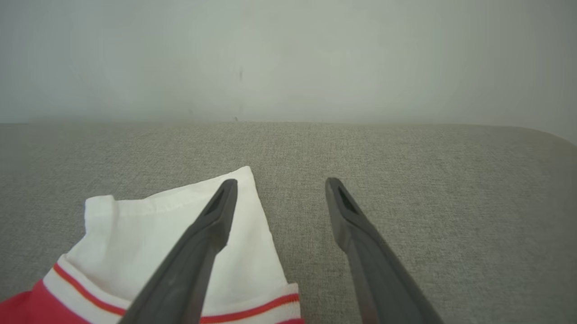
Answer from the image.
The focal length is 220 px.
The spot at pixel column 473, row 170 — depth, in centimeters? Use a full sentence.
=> In this image, the depth of the spot at pixel column 473, row 170 is roughly 23.4 centimeters.
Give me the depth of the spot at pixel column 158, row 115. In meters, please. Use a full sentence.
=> From where the picture was taken, the spot at pixel column 158, row 115 is about 0.428 meters away.
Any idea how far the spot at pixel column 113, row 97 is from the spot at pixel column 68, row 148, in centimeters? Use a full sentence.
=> A straight line from the spot at pixel column 113, row 97 to the spot at pixel column 68, row 148 would be 22.4 centimeters long.
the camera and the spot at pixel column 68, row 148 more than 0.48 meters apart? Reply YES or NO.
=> NO
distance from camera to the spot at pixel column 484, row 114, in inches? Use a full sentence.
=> The z-distance from the camera to the spot at pixel column 484, row 114 is 15.8 inches.
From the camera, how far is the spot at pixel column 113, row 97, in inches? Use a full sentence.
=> The estimated depth of the spot at pixel column 113, row 97 from the camera is 15.9 inches.
